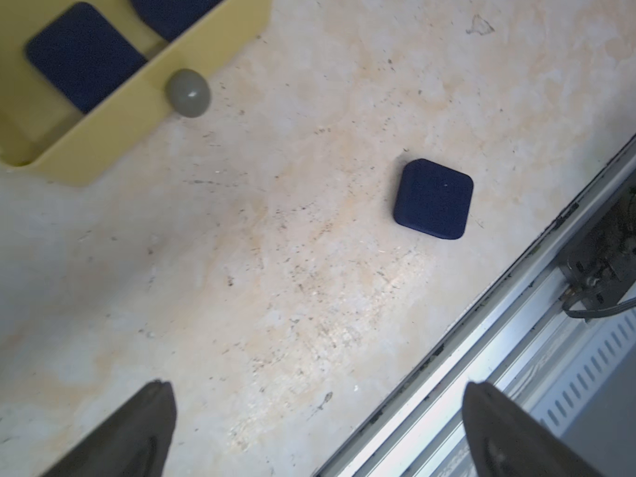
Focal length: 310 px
For alignment with the grey knob, is a rightward move of the end effector required? Return a boolean.
=> False
Does the robot need to move its hand up or down, as its camera sees things, to point at the grey knob?
=> Up
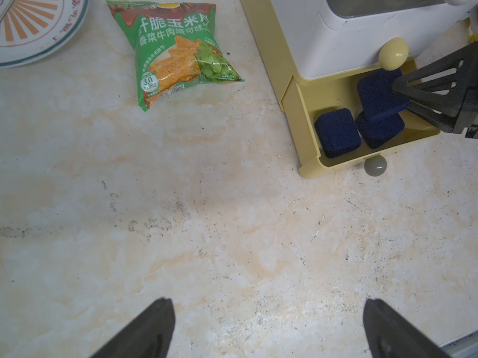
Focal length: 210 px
For alignment with the grey knob, is a rightward move of the end effector required? Return a boolean.
=> True
Does the robot need to move its hand up or down, as its camera sees things, to point at the green snack packet?
=> Up
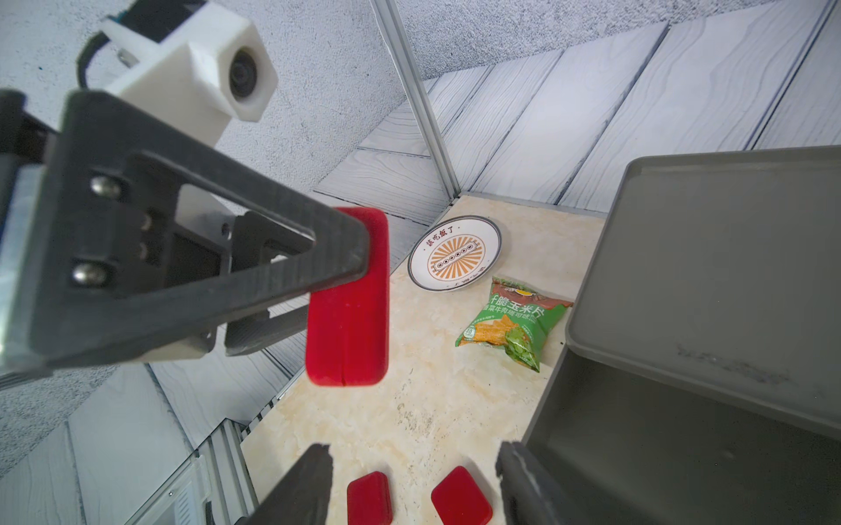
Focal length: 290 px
For alignment with the red box seen at (x=369, y=496), is a rightward move of the end effector required? Return a boolean.
=> False
Does the robot need to move its hand up or down, as its camera sees things, to point at the red box seen at (x=369, y=496)?
=> Down
